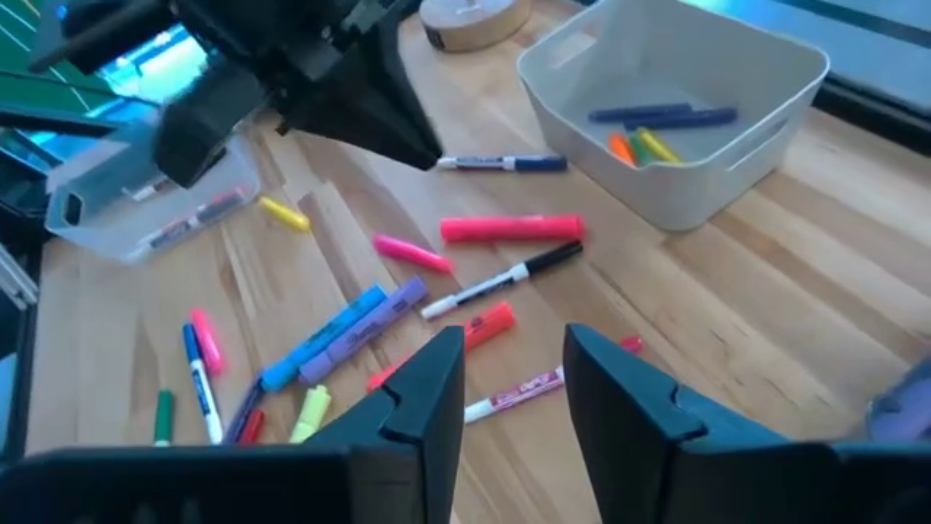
Of two statements, 'the yellow marker at x=314, y=406 is left of the centre' and 'the yellow marker at x=314, y=406 is right of the centre', which is false, the first or the second?
The second.
Would pushing the yellow marker at x=314, y=406 to the right, as seen from the camera, move it toward the white marker at x=547, y=380?
Yes.
To wedge a folded napkin into the gap between the white marker at x=547, y=380 and the blue marker at x=280, y=373, which side of the blue marker at x=280, y=373 should it go against, from the camera's view: left or right?
Right.
If the blue marker at x=280, y=373 were pushed sideways toward the image's middle, would it go left or right?
Right.
